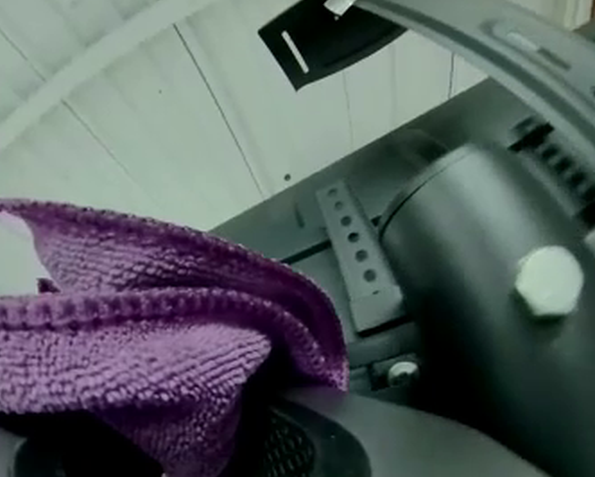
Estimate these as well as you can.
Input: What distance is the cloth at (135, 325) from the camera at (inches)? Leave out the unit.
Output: 2.1
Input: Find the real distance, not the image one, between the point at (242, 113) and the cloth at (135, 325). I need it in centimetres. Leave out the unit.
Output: 159.7
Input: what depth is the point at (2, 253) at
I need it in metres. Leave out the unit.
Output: 1.417
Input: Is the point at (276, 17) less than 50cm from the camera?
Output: Yes
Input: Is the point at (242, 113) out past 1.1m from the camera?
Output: Yes
